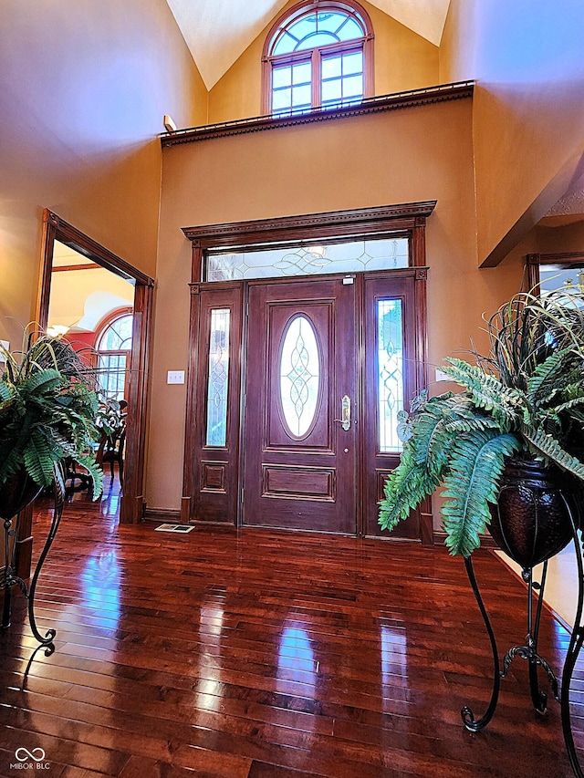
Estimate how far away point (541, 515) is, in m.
1.029
